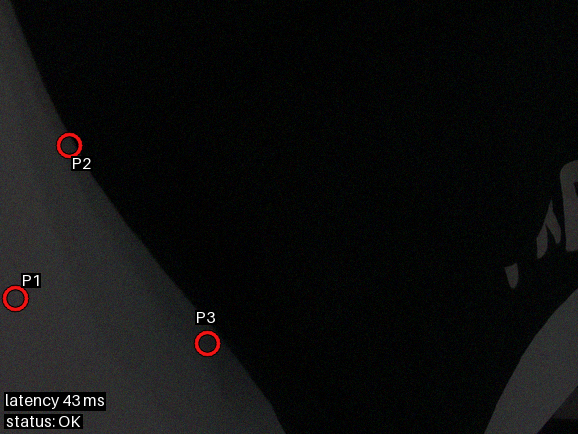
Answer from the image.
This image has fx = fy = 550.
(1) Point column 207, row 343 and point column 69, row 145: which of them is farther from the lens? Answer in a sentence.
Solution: Looking at point column 207, row 343 and point column 69, row 145, the one further back is point column 207, row 343.
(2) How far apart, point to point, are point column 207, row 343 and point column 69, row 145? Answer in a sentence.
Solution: As the crow flies, point column 207, row 343 to point column 69, row 145 is 7.3 centimetres.
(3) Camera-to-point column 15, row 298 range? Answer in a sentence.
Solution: In camera coordinates, point column 15, row 298 has a depth of 13.9 centimetres.
